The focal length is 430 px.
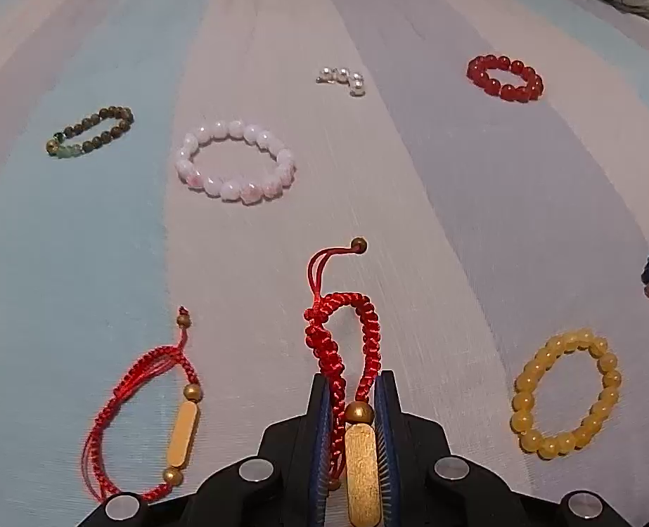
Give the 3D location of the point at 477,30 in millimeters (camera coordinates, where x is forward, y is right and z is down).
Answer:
(407, 164, -261)

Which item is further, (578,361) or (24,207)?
(24,207)

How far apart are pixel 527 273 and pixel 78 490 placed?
0.252m

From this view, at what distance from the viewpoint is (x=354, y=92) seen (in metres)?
0.306

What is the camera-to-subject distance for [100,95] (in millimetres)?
323

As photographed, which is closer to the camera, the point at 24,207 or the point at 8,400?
the point at 8,400

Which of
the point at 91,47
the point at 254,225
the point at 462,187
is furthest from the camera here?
the point at 91,47

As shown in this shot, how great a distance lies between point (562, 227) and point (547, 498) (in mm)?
161

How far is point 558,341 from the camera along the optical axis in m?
0.192

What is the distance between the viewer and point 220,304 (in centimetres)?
20.4

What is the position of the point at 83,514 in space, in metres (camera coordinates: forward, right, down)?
(0.146, -0.110, 0.109)

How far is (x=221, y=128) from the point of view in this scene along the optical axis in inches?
10.60

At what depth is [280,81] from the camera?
320 millimetres

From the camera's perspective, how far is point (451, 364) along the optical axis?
189mm

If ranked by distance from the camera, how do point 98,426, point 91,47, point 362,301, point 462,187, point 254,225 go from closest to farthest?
point 362,301, point 98,426, point 254,225, point 462,187, point 91,47

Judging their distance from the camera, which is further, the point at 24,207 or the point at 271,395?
the point at 24,207

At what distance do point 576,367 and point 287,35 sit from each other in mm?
373

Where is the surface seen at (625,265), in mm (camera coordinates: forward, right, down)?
(223, 188, -1)

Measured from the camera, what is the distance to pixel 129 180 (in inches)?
9.98

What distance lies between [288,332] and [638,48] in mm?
635

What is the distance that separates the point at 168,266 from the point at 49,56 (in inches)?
16.10

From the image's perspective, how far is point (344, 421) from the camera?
0.363 ft

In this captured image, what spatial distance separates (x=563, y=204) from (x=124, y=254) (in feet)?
0.884
